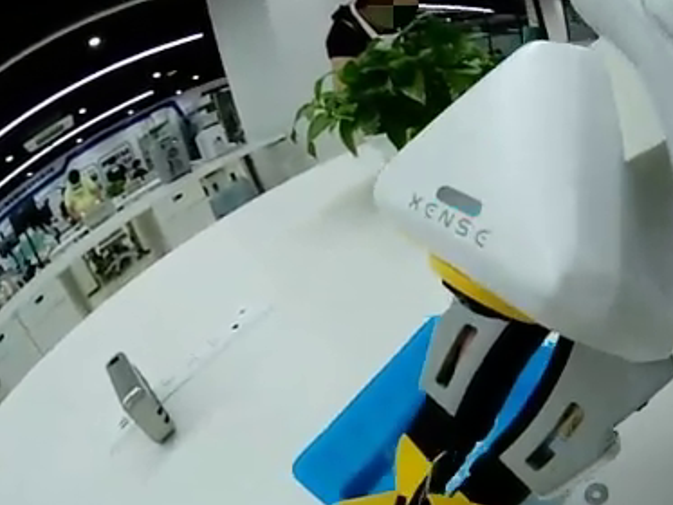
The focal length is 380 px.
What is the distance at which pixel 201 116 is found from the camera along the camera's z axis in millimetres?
4971

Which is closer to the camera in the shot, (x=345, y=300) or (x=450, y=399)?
(x=450, y=399)

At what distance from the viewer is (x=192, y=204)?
2428 millimetres

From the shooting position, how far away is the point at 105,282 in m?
3.925

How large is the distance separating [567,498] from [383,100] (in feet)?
1.996

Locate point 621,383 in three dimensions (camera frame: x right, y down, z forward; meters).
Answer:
(0.079, 0.035, 0.079)

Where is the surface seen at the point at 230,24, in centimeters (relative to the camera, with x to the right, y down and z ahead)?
(-100.0, -194.9, 275.8)

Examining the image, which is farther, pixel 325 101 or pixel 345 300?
pixel 325 101

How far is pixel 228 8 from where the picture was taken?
8.745 ft

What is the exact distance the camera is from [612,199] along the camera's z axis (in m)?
0.045

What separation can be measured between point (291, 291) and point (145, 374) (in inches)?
9.63

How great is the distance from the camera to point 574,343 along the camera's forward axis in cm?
9.3

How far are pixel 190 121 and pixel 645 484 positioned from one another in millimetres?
5699

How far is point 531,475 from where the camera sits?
0.320ft

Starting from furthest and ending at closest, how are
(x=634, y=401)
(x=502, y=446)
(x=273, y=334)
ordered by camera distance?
(x=273, y=334), (x=502, y=446), (x=634, y=401)

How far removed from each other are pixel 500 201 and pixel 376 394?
0.727ft

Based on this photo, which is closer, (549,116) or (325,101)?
(549,116)

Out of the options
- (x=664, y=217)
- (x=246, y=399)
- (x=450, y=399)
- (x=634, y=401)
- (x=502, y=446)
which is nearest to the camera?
(x=664, y=217)

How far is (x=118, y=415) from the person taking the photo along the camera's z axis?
40.9cm

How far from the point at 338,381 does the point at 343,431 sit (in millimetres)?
108

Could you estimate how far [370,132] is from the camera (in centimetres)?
63.1

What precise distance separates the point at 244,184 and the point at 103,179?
8.448 feet

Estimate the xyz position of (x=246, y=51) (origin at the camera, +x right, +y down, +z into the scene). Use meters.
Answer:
(-0.825, -1.683, 2.825)
